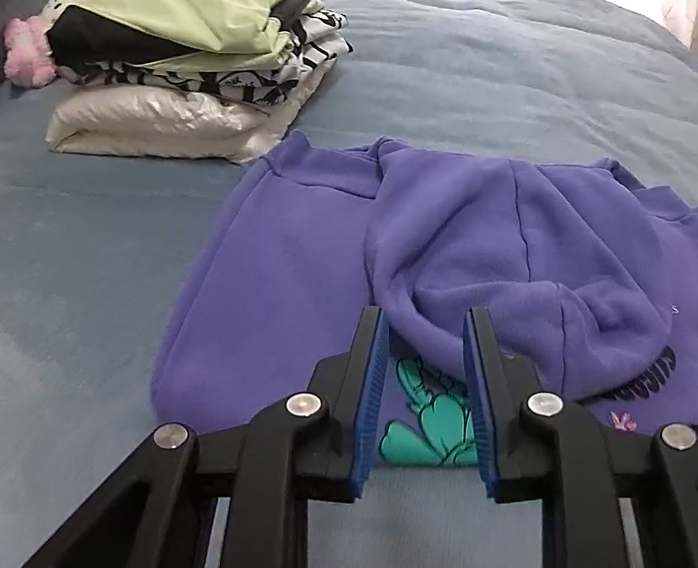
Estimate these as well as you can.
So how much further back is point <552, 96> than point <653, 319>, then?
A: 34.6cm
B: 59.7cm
A
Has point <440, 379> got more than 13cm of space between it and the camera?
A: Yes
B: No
A
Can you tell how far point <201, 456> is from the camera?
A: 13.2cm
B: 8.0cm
B
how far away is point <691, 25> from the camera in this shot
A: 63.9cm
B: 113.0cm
B
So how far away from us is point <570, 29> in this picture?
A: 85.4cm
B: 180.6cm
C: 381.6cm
A
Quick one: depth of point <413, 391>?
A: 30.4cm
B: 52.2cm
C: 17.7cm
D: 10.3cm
A
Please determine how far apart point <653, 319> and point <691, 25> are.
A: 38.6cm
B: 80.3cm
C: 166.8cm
C
